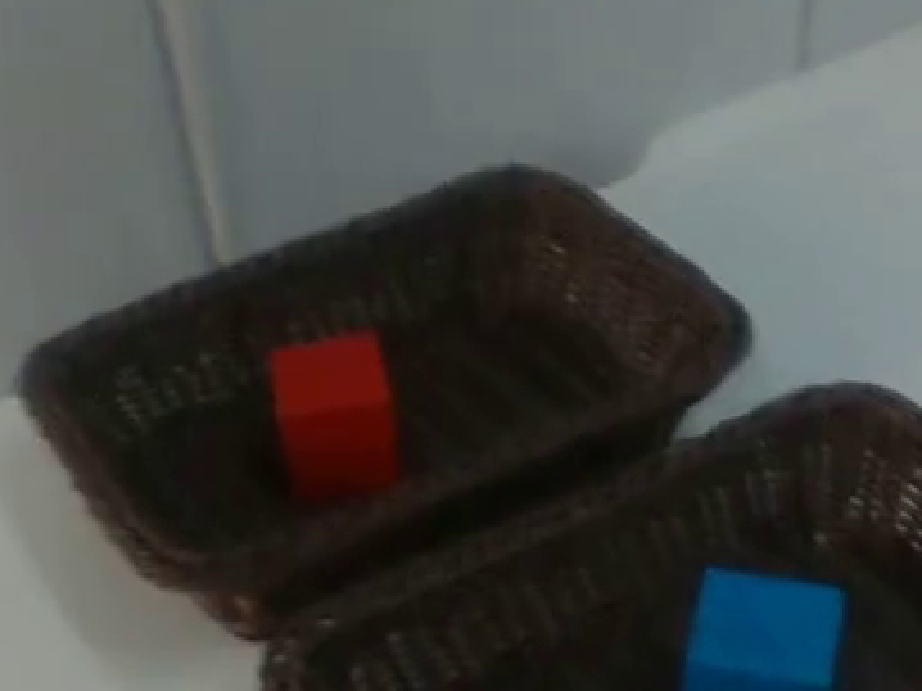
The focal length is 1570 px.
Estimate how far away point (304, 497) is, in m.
0.696
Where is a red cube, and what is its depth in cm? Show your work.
Position in the image: (330, 412)
Edge pixels: (277, 427), (391, 408)
Span in pixels = √((391 − 277)² + (427 − 408)²) = 116 px
True span ≈ 4.9 cm
Depth = focal length × true span ÷ span in pixels = 1570 × 4.9 ÷ 116 = 66.3 cm
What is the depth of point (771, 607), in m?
0.566
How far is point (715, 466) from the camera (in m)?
0.631
